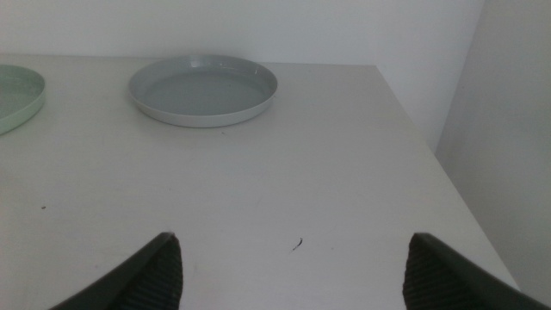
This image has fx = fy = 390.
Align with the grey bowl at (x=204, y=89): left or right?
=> left
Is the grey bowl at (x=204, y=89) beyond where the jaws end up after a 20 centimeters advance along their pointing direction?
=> Yes.
